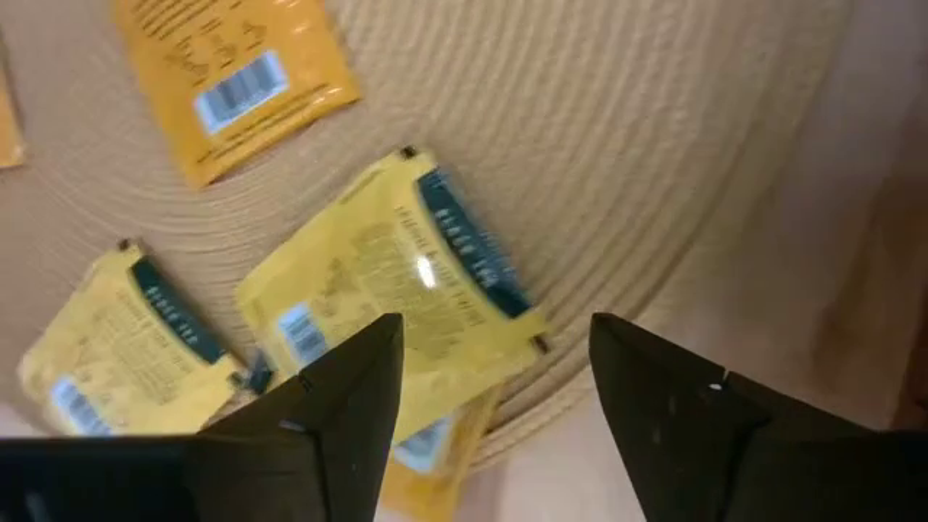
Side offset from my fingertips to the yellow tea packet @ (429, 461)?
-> Left 19 mm.
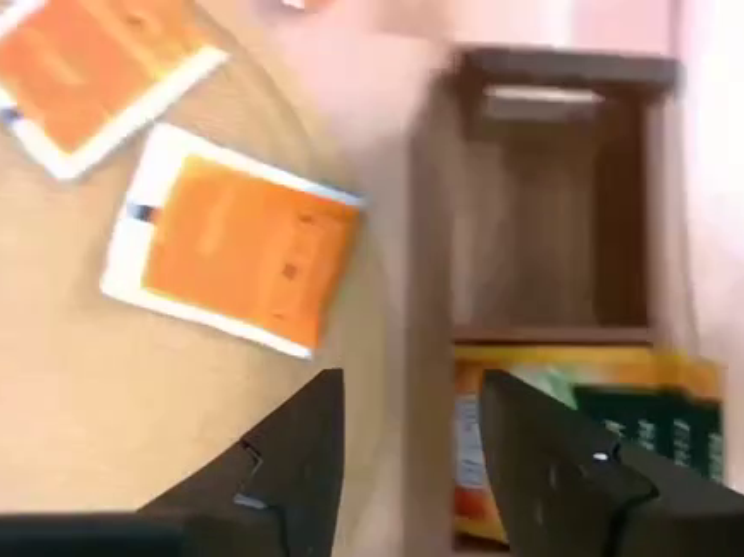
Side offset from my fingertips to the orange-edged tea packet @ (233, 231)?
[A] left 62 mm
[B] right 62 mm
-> [A] left 62 mm
